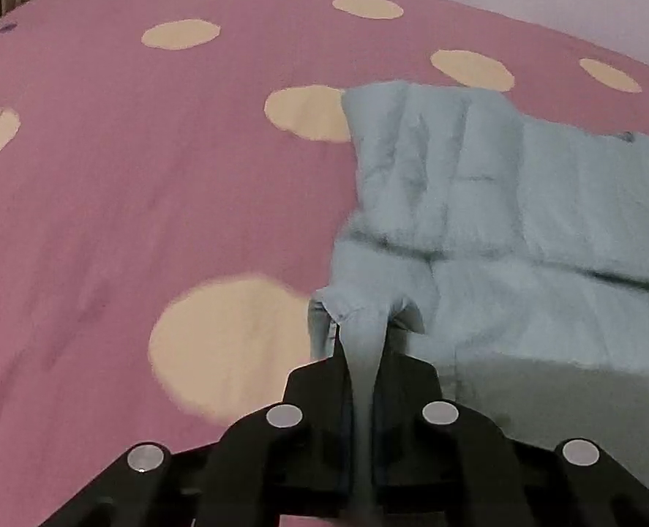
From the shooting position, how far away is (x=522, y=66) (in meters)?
0.535

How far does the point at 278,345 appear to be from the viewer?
0.253 m

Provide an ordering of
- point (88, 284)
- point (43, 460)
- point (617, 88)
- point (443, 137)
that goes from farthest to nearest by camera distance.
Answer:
point (617, 88), point (443, 137), point (88, 284), point (43, 460)

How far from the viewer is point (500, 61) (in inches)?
21.17

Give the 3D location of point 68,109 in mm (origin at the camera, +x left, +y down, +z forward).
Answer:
(274, -153, 400)

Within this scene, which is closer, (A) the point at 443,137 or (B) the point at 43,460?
(B) the point at 43,460

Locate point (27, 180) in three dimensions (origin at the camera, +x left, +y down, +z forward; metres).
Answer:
(0.262, -0.064, 0.328)

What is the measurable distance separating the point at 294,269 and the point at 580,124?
0.394 m

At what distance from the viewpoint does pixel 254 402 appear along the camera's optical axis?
0.751 feet

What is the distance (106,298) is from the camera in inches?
10.33

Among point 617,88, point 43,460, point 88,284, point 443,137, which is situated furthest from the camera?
point 617,88

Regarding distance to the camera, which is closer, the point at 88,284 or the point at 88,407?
the point at 88,407

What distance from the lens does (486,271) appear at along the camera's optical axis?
0.272 m

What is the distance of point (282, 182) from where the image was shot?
0.348 metres

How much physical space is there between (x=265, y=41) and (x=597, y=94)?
0.463 metres

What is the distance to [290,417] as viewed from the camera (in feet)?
0.268

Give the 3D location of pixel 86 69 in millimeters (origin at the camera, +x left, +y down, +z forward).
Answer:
(296, -224, 457)

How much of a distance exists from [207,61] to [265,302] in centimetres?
34.1

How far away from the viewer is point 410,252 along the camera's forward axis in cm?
28.0

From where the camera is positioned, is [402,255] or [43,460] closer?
[43,460]

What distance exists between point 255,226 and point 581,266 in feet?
0.749

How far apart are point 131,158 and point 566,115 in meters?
0.477
